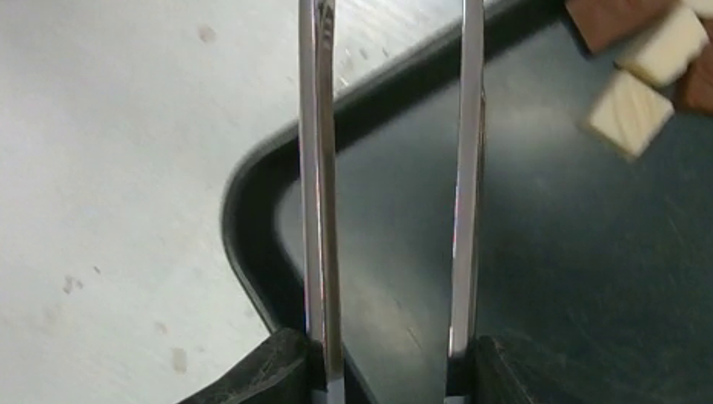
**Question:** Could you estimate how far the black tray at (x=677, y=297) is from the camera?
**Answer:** approx. 26.2 cm

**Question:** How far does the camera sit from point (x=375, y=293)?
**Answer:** approx. 28.6 cm

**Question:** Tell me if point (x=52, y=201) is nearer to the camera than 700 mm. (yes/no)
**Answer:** yes

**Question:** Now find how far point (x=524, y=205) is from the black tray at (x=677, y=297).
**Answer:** approx. 7.4 cm

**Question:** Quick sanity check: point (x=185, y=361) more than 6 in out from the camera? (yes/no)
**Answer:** yes

